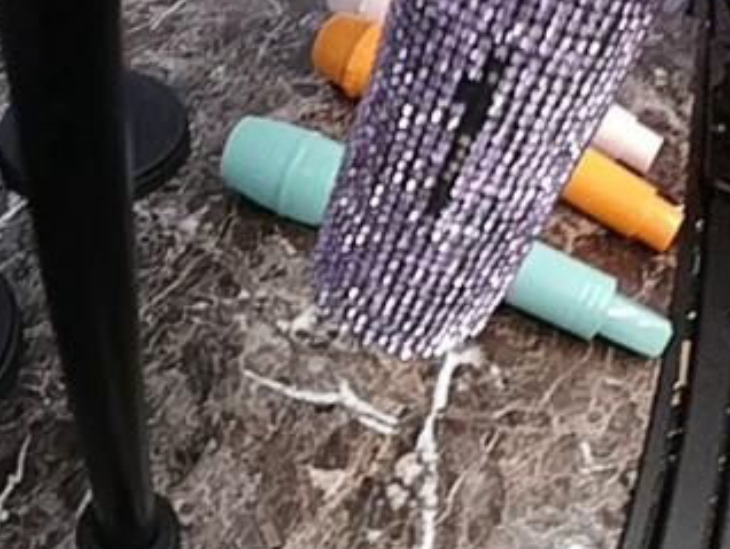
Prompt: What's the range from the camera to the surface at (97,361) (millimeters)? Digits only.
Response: 85

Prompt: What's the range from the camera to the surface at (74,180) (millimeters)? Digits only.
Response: 66

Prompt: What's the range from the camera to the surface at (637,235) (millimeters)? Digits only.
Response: 419

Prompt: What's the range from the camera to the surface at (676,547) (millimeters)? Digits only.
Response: 313

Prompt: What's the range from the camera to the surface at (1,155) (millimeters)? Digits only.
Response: 390

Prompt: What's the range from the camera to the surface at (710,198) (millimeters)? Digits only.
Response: 468

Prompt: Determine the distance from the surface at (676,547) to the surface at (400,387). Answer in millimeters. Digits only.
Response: 143

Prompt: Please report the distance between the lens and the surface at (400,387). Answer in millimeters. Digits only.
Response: 346

